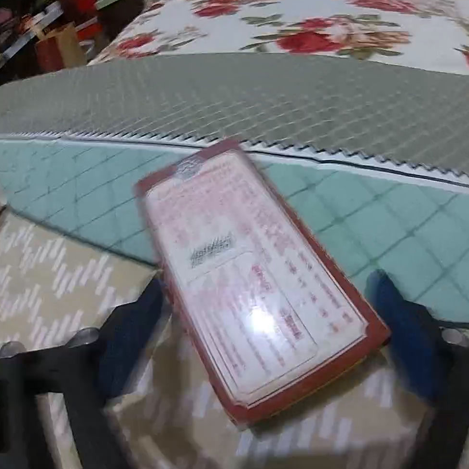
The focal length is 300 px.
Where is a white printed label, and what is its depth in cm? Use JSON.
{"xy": [255, 279], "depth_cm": 10.5}
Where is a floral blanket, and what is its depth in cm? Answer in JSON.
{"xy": [342, 14], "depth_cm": 50.5}
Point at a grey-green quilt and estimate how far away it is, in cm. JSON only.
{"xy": [269, 101], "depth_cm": 21.9}
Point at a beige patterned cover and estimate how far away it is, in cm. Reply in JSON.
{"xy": [28, 279], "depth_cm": 13.9}
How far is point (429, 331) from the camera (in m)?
0.082
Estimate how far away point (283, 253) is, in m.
0.111
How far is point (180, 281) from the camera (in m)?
0.109
